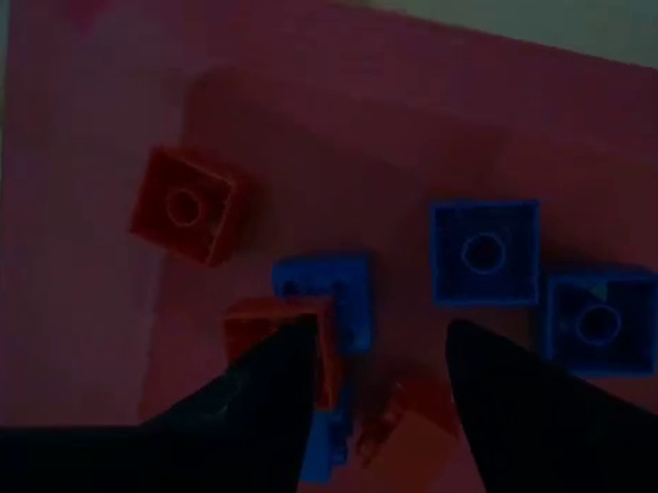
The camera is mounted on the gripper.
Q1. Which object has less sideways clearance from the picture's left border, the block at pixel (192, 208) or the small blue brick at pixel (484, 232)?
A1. the block

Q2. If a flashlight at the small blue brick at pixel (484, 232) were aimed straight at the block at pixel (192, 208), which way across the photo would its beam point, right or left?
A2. left

